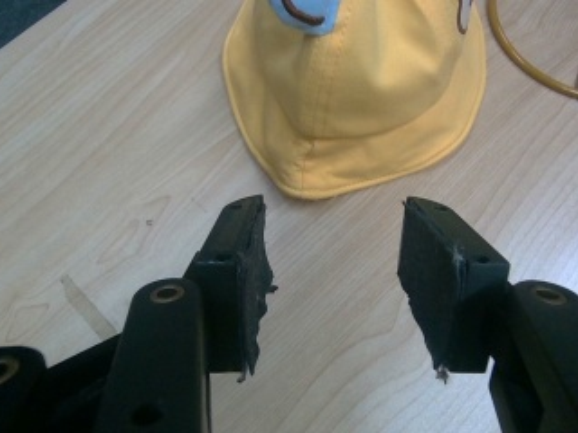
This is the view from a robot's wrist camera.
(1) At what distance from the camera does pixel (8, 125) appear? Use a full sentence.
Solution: The range from the camera to pixel (8, 125) is 29.3 centimeters.
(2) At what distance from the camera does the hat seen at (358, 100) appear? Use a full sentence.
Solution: The range from the camera to the hat seen at (358, 100) is 19.8 centimeters.
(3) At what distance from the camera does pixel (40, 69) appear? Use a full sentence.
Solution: The range from the camera to pixel (40, 69) is 30.7 centimeters.
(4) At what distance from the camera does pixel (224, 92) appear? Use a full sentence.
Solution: The range from the camera to pixel (224, 92) is 28.7 centimeters.
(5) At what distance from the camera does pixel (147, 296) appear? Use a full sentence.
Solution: The range from the camera to pixel (147, 296) is 7.2 centimeters.
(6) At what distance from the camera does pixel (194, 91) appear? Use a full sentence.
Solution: The range from the camera to pixel (194, 91) is 29.0 centimeters.
